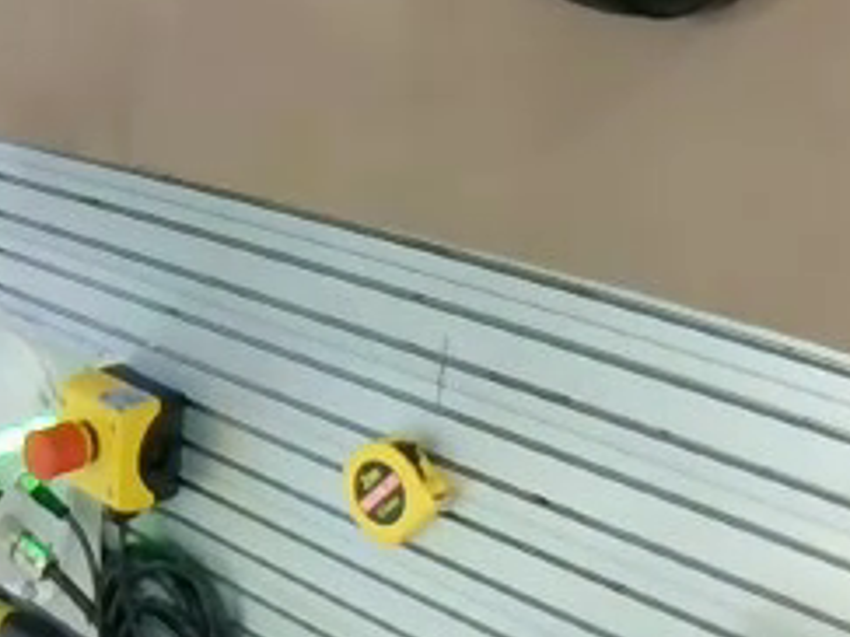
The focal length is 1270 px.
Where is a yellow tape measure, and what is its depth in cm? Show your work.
Location: (393, 488)
Edges: (361, 448), (422, 529)
Size in the image = sqrt((422 - 361)^2 + (529 - 448)^2) = 101 px
Physical size: about 5.9 cm
Distance = focal length * physical size / size in the image = 1270 * 5.9 / 101 = 74.2 cm
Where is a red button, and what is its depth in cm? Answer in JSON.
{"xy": [57, 446], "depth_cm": 83.0}
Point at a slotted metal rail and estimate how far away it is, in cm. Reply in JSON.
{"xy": [687, 488], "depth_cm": 62.7}
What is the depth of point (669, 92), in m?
0.43
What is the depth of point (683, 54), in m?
0.42
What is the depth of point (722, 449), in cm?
60.7
